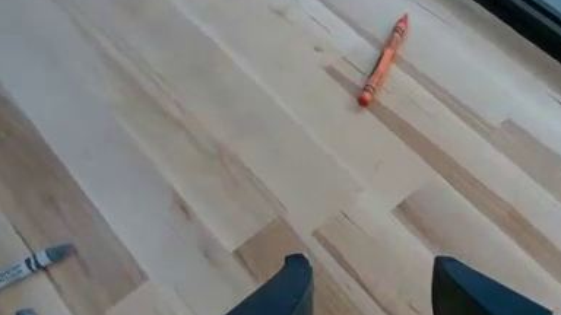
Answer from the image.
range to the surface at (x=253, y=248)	11.2 in.
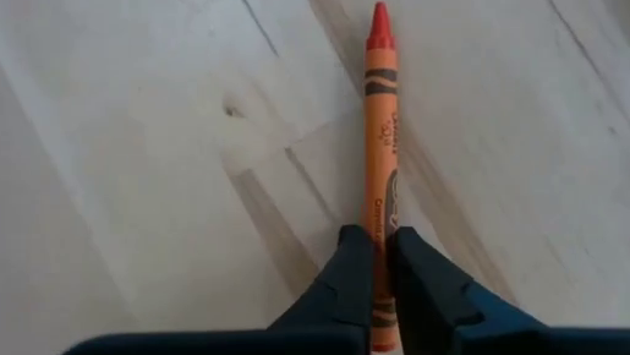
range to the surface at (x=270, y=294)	4.0 in.
